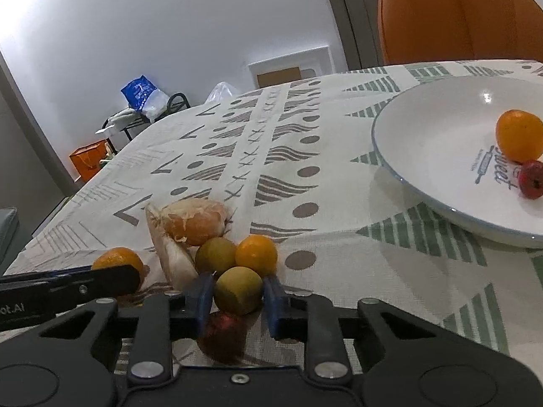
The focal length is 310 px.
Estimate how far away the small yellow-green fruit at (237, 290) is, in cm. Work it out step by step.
Real span ≈ 2.6 cm
Edge pixels: (235, 314), (241, 266)
Span in pixels = √((241 − 235)² + (314 − 266)²) = 48 px
Distance = focal length × real span / span in pixels = 310 × 2.6 / 48 = 16.8 cm
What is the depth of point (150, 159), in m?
0.412
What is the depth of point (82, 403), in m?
0.042
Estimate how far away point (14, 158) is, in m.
2.117
